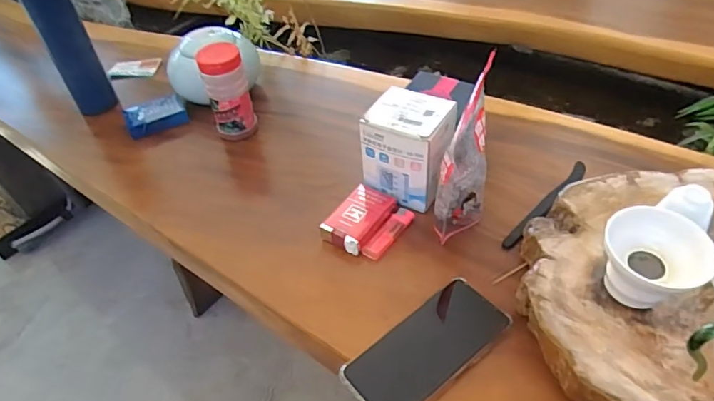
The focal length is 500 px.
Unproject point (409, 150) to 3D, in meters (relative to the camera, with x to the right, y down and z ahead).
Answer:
(0.057, -0.054, 0.547)

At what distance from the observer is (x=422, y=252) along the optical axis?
1.860 feet

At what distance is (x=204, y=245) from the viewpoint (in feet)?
1.911

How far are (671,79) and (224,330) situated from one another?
1079 millimetres

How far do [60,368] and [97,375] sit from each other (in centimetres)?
9.6

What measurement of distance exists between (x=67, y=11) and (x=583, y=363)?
2.577 ft

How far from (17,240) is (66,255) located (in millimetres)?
130

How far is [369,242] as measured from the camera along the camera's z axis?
1.850 ft

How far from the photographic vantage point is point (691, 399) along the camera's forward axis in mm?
378

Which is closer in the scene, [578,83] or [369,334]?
[369,334]

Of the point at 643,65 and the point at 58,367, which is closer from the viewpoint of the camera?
the point at 643,65

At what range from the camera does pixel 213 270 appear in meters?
0.564

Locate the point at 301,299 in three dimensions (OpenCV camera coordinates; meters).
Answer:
(-0.058, 0.104, 0.524)

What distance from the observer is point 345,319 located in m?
0.499

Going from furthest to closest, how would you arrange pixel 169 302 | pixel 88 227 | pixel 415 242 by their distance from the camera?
1. pixel 88 227
2. pixel 169 302
3. pixel 415 242

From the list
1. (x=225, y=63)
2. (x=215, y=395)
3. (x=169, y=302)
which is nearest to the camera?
(x=225, y=63)

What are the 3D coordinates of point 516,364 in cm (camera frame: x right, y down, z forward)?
(14.5, 14.9, 45.2)

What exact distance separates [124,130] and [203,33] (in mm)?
196

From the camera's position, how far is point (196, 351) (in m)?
1.228

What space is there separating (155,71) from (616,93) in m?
0.799

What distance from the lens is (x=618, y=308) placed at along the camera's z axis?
1.448 feet

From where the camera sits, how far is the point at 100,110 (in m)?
0.808
